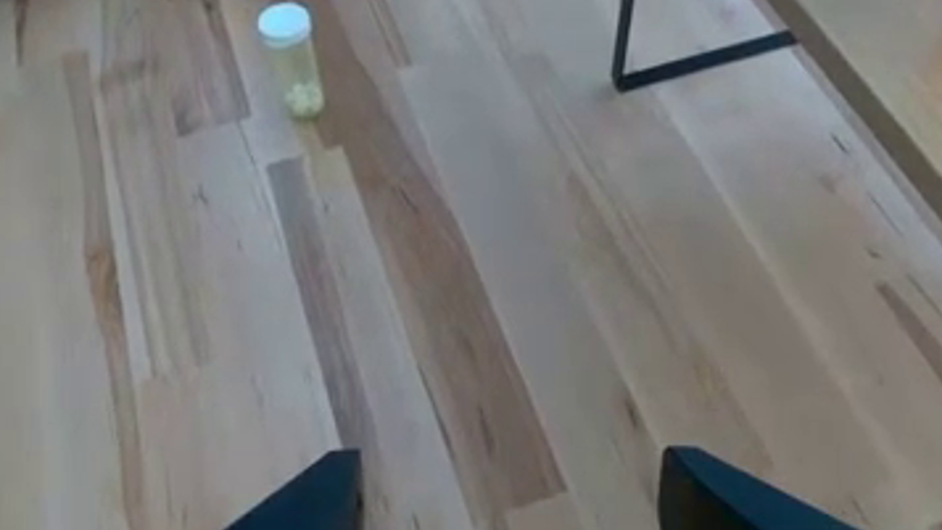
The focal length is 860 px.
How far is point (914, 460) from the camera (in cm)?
36.6
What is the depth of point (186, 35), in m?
0.528
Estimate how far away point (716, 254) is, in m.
0.423
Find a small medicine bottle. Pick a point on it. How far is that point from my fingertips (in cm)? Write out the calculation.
Where the fingertips would meet: at (528, 486), depth: about 10.9 cm
Small medicine bottle: at (283, 19), depth: about 44.4 cm
Forward = object depth - fingertip depth = 44.4 - 10.9 = 33.5 cm
Right of the fingertips: about -9.5 cm
Down from the fingertips: about -18.6 cm
Straight-line distance = sqrt(forward^2 + right^2 + down^2) = sqrt(33.5^2 + (-9.5)^2 + (-18.6)^2) = 39.5 cm
